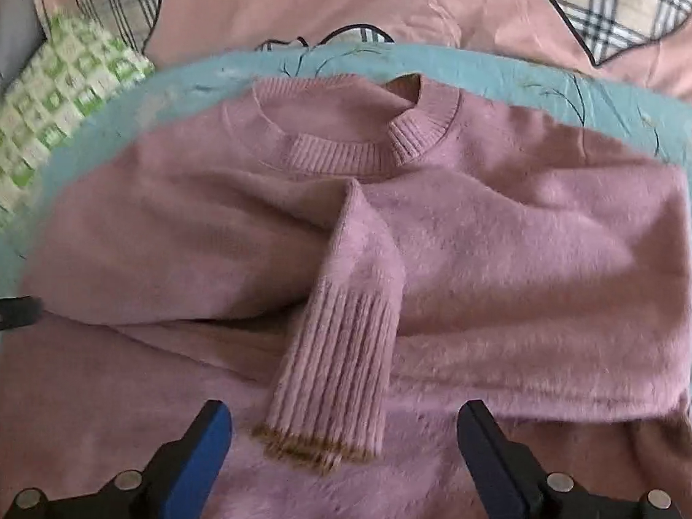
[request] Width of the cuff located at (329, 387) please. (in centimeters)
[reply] 4.1 cm.
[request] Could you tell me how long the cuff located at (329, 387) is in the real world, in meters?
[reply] 0.074 m.
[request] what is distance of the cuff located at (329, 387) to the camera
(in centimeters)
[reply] 14.1 cm.
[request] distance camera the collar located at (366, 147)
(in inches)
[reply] 9.1 in.
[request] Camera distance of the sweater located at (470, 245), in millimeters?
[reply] 187 mm.
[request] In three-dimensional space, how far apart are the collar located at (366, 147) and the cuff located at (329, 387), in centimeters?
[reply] 16.2 cm.
